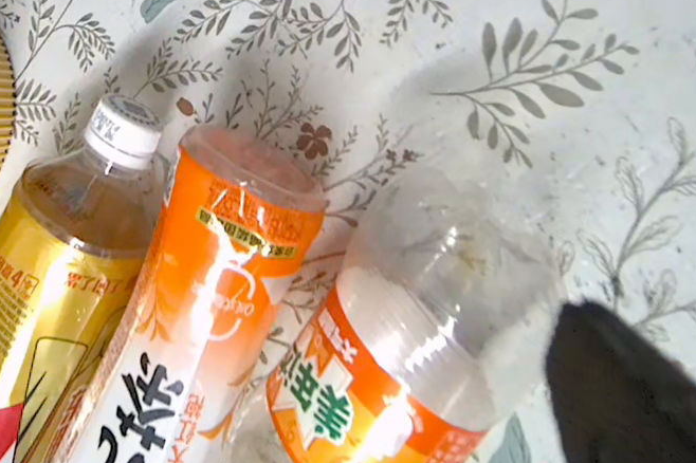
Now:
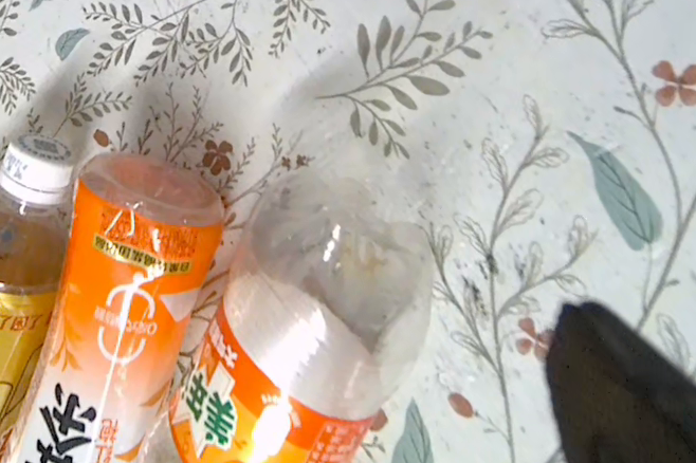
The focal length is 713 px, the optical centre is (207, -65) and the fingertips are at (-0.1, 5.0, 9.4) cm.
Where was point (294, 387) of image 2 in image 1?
[415, 390]
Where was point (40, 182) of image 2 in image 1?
[129, 145]
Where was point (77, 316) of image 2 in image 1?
[170, 287]
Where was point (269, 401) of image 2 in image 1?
[390, 401]
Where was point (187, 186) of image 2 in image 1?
[284, 167]
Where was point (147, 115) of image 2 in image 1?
[238, 89]
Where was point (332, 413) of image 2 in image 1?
[455, 422]
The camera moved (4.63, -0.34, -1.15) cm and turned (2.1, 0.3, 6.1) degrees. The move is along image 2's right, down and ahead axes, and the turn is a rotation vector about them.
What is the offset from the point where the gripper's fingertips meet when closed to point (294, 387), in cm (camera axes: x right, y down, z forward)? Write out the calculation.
Match in image 1: (415, 390)
Lens distortion: small
With the camera's turn undone = (415, 390) rotated by (-2.1, -0.3, -6.1) degrees = (465, 401)
Parallax in x = 465 - 294 = 171 px
Pixels from centre = 465 - 207 = 258 px
Depth = (focal length × move right - pixels from centre × move ahead) / parallax = (713 × 4.63 - 258 × (-1.15)) / 171 = (3301.19 - (-296.7)) / 171 = 3597.89 / 171 = 21.0 cm
Right of the camera ≈ 2.6 cm
Down from the camera ≈ 12.5 cm
From the fingertips = (right, down, depth) - fingertips = (2.6, 12.5, 21.0) - (-0.1, 5.0, 9.4) = (2.7, 7.5, 11.6) cm
Between the fingers? no
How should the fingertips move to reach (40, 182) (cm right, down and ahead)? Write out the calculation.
Match in image 1: (129, 145)
Lens distortion: small
With the camera's turn undone = (129, 145) rotated by (-2.1, -0.3, -6.1) degrees = (149, 181)
Parallax in x = 149 - 40 = 109 px
Pixels from centre = 149 - 207 = -58 px
Depth = (focal length × move right - pixels from centre × move ahead) / parallax = (713 × 4.63 - (-58) × (-1.15)) / 109 = (3301.19 - 66.7) / 109 = 3234.49 / 109 = 29.7 cm
Right of the camera ≈ -6.9 cm
Down from the camera ≈ 9.6 cm
From the fingertips = (right, down, depth) - fingertips = (-6.9, 9.6, 29.7) - (-0.1, 5.0, 9.4) = (-6.8, 4.6, 20.3) cm
Between the fingers? no
